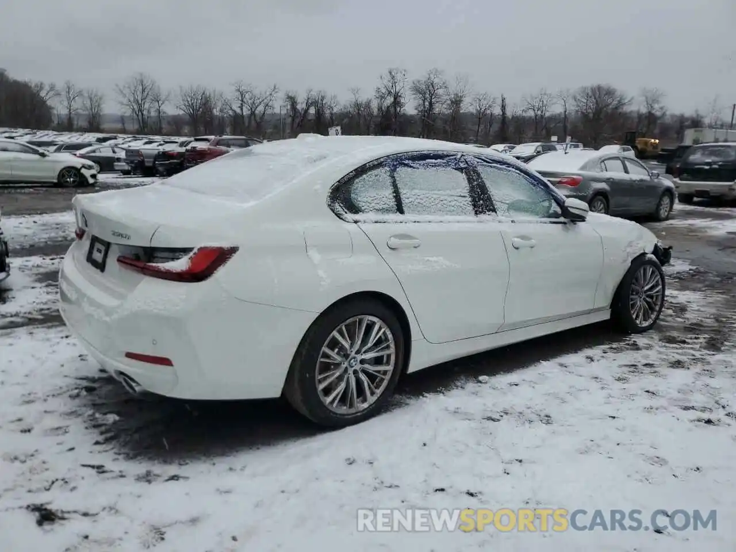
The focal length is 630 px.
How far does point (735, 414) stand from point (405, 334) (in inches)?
76.5

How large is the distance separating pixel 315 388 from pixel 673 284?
5608 mm

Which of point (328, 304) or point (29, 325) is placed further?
point (29, 325)

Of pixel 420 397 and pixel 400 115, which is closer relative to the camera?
pixel 420 397

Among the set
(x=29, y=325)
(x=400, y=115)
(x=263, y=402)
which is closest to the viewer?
(x=263, y=402)

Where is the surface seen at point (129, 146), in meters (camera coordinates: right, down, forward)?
(-14.99, -8.13, 39.50)

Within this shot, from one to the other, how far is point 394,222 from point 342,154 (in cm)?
49

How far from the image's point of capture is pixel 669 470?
297 centimetres

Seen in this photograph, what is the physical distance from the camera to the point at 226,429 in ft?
11.0

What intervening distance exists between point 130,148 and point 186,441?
26903 mm

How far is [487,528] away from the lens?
2.53 m

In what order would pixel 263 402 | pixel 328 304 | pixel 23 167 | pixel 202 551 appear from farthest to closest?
pixel 23 167 → pixel 263 402 → pixel 328 304 → pixel 202 551

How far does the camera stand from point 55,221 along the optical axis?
37.3 feet

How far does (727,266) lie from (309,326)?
24.5 feet

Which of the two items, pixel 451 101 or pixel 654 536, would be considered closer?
pixel 654 536

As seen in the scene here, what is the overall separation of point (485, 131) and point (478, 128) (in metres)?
1.32

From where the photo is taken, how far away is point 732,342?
5004mm

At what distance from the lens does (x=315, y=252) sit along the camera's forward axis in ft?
10.2

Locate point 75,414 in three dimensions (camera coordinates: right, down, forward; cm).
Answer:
(-160, 76, 344)

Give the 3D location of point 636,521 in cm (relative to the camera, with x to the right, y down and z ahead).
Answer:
(110, 101, 259)

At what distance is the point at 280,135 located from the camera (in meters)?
69.8

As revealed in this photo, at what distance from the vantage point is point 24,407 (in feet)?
11.5

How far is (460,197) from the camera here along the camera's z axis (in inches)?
152
